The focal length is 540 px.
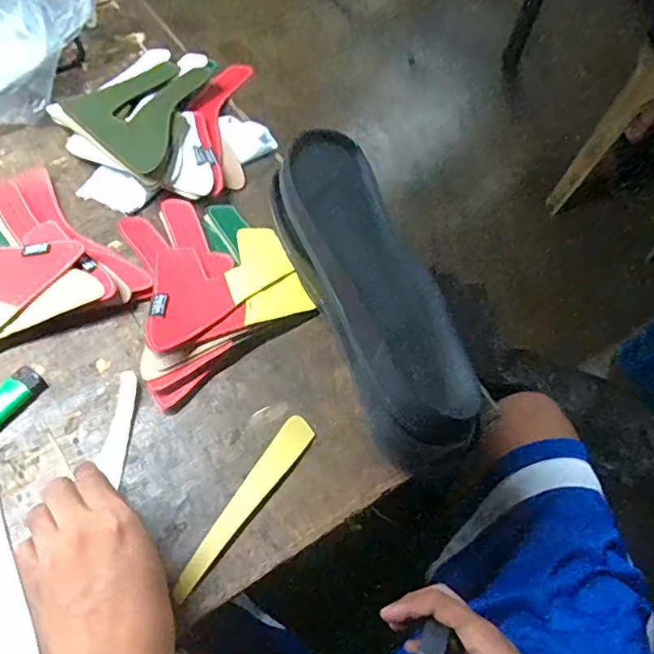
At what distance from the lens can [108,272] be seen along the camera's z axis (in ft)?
1.483

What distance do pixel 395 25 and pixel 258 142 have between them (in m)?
1.441

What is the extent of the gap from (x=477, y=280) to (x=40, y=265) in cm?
133.5

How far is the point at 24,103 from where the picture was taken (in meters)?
0.537

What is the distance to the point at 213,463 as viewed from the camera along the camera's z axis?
395mm

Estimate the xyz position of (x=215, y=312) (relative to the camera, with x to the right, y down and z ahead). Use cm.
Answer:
(-9.1, -1.1, 43.6)

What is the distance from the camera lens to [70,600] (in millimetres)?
270

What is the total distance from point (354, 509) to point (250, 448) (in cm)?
9.1

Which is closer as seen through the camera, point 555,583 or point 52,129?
point 555,583

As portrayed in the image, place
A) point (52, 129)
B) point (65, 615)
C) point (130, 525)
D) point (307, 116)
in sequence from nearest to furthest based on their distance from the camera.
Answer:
point (65, 615)
point (130, 525)
point (52, 129)
point (307, 116)

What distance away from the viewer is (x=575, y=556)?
498mm

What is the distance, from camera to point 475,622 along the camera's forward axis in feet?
1.256

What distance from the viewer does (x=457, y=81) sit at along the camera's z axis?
1.705 metres

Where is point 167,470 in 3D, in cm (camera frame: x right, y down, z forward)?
(-12.0, 10.8, 38.9)

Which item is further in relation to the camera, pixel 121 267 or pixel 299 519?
pixel 121 267

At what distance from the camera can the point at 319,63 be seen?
1989 millimetres

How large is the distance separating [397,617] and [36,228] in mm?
443

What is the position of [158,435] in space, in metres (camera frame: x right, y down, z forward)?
(-0.131, 0.084, 0.401)

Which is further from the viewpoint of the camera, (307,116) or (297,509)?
(307,116)

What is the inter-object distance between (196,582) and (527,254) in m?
1.368

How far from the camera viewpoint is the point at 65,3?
555 millimetres

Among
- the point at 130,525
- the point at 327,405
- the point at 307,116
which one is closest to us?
the point at 130,525

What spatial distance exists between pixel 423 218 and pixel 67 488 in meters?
1.471
